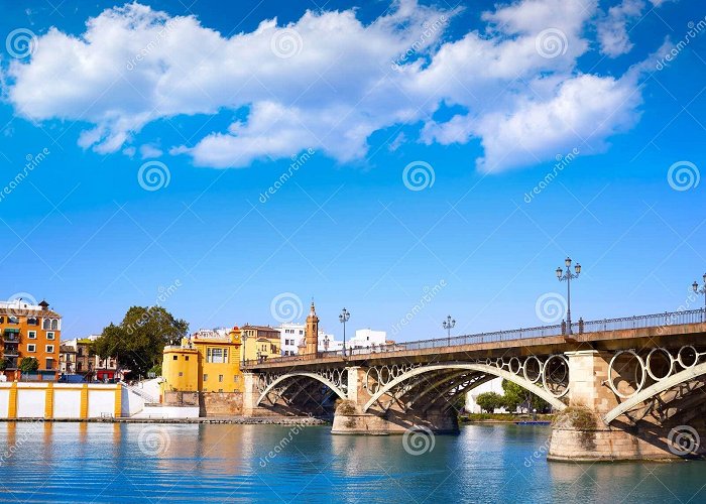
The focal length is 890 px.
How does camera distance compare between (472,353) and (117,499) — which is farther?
(472,353)

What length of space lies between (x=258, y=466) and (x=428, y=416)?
28.0 meters

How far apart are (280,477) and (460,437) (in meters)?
30.6

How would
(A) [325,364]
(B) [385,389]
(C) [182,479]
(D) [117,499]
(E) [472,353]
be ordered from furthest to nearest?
1. (A) [325,364]
2. (B) [385,389]
3. (E) [472,353]
4. (C) [182,479]
5. (D) [117,499]

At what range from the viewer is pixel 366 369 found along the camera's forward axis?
223ft

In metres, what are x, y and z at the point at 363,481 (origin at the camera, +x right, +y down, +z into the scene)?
(0.45, 9.72, 37.50)

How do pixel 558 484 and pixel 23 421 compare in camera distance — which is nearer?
pixel 558 484

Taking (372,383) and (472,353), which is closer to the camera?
(472,353)

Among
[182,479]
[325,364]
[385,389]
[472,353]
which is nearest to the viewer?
[182,479]

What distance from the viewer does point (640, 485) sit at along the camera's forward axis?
34.3m

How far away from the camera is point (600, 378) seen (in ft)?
136

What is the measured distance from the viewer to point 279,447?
55500 mm

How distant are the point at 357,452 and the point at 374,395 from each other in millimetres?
13272

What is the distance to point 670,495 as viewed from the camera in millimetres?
32250

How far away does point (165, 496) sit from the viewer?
3123 centimetres

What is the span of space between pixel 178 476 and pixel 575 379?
62.1 ft

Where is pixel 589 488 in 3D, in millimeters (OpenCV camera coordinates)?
(9011, 9011, 33719)

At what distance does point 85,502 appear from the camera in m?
29.6

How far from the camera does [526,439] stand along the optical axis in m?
65.9

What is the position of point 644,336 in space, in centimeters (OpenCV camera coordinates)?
(1253, 361, 3797)

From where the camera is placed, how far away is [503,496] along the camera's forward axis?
3306cm

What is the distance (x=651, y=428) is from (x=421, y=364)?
67.1ft

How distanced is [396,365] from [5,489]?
115 ft
